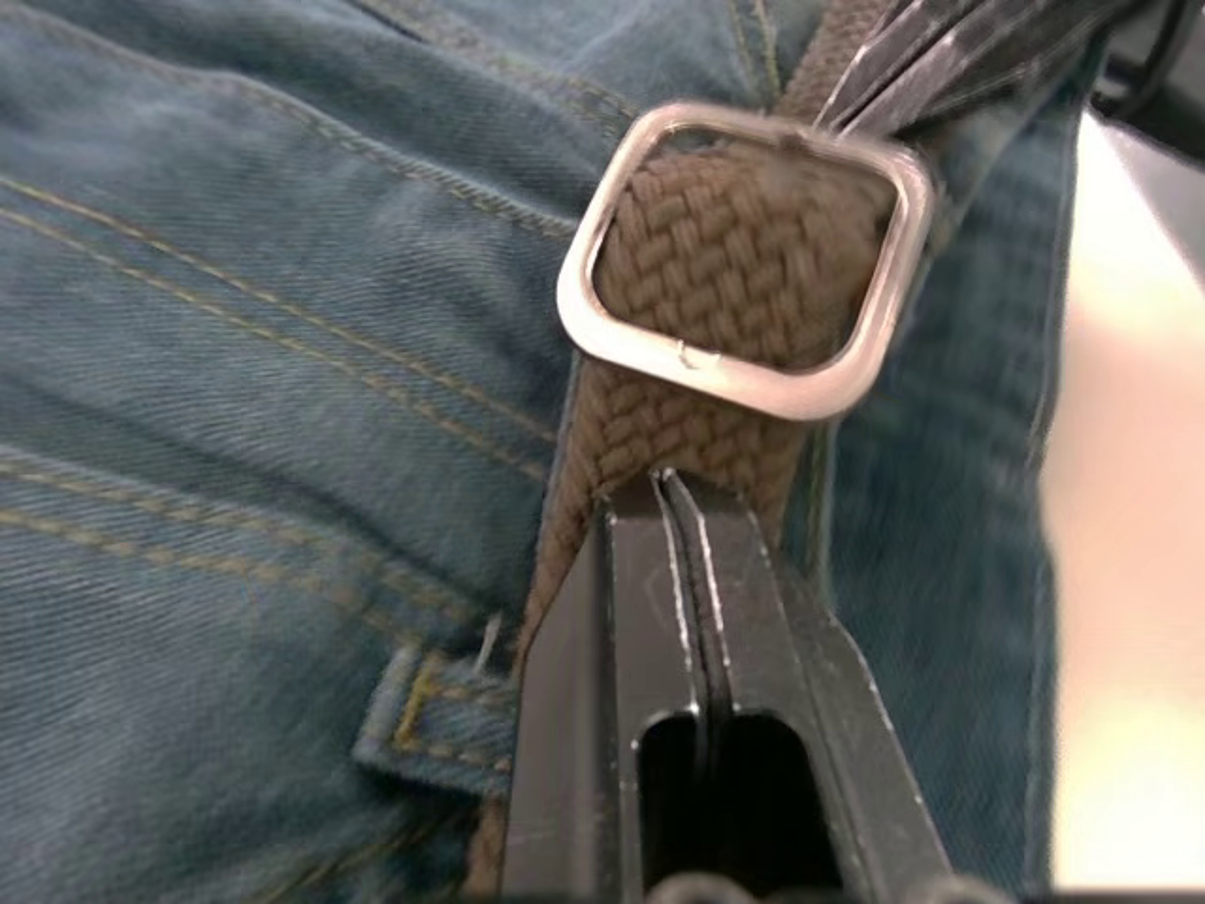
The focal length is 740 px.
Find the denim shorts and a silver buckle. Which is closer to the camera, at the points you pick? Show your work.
Denim shorts: pixel (290, 215), depth ~ 11.9 cm
Silver buckle: pixel (814, 394), depth ~ 9.1 cm
Comparison: 9.1 < 11.9
Closer to the camera: silver buckle
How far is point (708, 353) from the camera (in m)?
0.093
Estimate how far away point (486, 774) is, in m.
0.081
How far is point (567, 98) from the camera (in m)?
0.149
